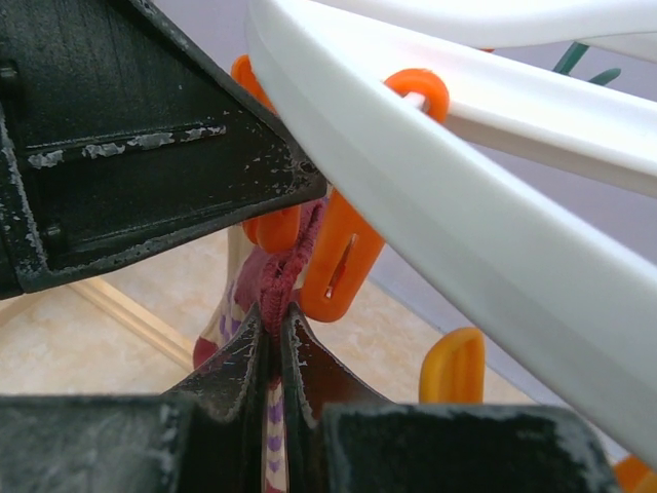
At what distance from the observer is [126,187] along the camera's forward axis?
93 millimetres

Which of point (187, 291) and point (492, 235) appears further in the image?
point (187, 291)

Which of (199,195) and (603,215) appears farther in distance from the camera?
(603,215)

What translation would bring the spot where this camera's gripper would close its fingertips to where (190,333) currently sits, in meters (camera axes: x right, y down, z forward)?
(-0.151, 0.084, 0.378)

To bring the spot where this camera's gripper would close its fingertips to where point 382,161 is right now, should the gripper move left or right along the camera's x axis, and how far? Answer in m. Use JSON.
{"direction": "right", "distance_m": 0.026}

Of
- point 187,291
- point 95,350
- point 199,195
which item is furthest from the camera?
point 187,291

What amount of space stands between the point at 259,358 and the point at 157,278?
516mm

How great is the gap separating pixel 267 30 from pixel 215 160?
32 mm

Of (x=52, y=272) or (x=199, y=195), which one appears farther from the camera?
(x=199, y=195)

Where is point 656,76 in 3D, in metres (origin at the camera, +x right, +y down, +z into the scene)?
(0.285, -0.148, 0.410)

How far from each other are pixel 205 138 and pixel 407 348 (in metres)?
0.55

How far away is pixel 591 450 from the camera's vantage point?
0.03m

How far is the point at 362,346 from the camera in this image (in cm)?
58.9

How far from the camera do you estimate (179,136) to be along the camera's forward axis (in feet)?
0.32

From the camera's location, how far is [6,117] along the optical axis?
7.3cm

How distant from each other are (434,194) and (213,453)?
0.05 meters

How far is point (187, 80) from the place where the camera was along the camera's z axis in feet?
0.32

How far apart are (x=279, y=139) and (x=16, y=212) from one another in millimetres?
65

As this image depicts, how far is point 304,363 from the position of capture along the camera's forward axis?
9.1 cm

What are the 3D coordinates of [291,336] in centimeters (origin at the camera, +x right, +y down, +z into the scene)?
(-0.9, 2.2, 10.8)

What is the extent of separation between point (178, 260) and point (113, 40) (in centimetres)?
53.8

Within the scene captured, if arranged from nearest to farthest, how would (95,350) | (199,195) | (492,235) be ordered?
(492,235) < (199,195) < (95,350)

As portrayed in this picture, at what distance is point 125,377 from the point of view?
467mm

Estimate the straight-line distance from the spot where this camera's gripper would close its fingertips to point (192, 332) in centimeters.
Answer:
41.6

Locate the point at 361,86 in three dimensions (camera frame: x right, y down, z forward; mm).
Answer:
(6, -27, 77)

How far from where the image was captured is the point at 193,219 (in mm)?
104

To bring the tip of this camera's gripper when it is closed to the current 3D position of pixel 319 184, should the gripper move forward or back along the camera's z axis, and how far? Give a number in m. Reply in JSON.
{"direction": "back", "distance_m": 0.020}
